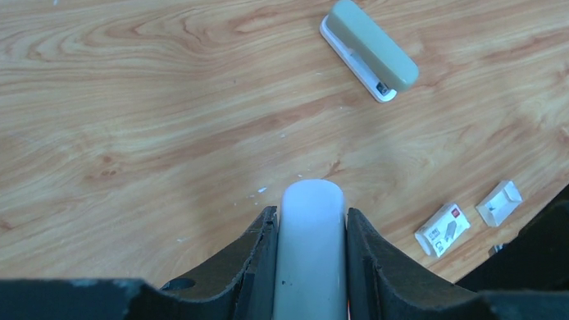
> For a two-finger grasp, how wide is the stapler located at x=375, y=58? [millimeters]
47
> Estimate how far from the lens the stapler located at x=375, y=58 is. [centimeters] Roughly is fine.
33
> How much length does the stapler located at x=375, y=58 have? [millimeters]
100
